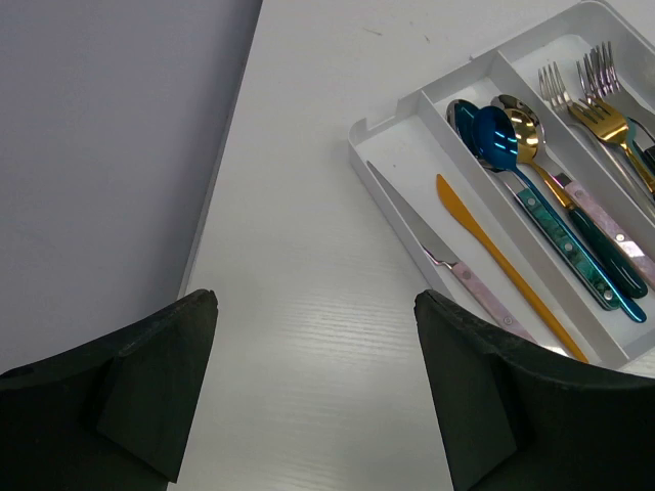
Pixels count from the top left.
Suppose a hand presses on the camera-view left side of the gold spoon near (524, 123) and shoves it sideways; will the gold spoon near (524, 123) go away from the gripper or toward the gripper?
=> away from the gripper
To push the orange knife near (500, 264) toward the gripper, which side of it should your hand go on, left or right, as seen from the camera?
=> right
If the gripper must move away from the orange knife near (500, 264), should it shift left or right in this view?
=> left
Which word, left or right, makes 'the pink-handled knife near (455, 268) is not to the ___ of the gripper' false from the camera's view?
=> right
Is a small leftward camera yaw a good way to centre the pink-handled knife near (455, 268)?
=> no
Would the gold spoon near (524, 123) have a smaller row number than the orange knife near (500, 264) in an image array where row 0 is the top?
=> yes
